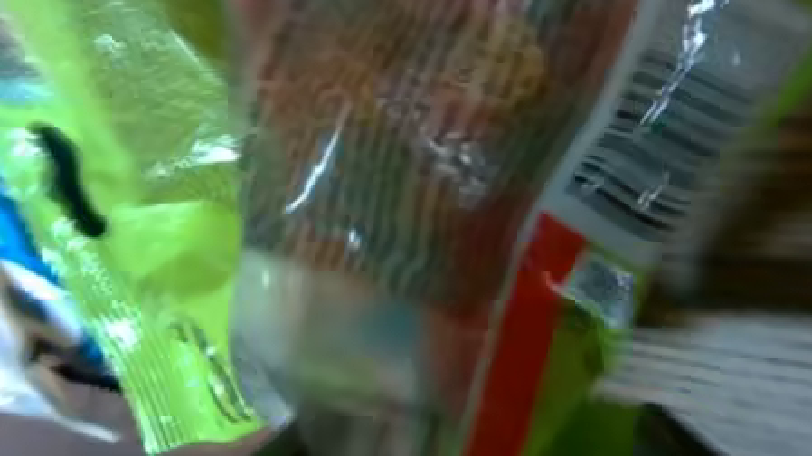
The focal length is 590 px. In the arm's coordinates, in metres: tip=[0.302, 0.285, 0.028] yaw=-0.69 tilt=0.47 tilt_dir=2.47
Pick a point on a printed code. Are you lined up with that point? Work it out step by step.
Printed code: pixel (718, 51)
Spot straight below the gripper: (481, 433)
Offset right in the picture: about 0.024 m
Offset up in the picture: about 0.060 m
Picture right, in the arm's axes = (cos(yaw), sin(yaw)) = (cos(-0.69), sin(-0.69)) = (0.771, -0.637)
Picture up, in the arm's axes = (-sin(yaw), cos(yaw)) = (0.637, 0.771)
Move = offset right * picture right + offset up * picture up = 0.024 * (0.771, -0.637) + 0.060 * (0.637, 0.771) = (0.057, 0.031) m
New position = tip + move = (0.302, 0.285) + (0.057, 0.031) = (0.359, 0.316) m
Length of the move = sqrt(0.057^2 + 0.031^2) = 0.065 m
Lined up (within 0.02 m)? 0.065 >= 0.02, so no
